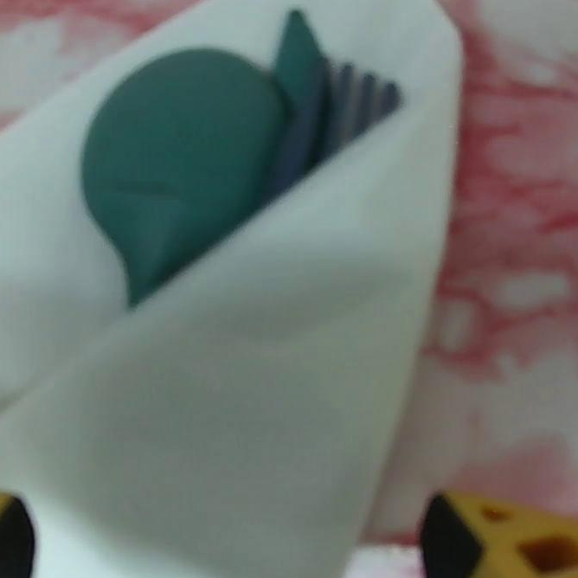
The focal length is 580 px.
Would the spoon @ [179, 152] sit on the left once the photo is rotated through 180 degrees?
no

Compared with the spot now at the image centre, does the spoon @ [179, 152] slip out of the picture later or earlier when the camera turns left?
later

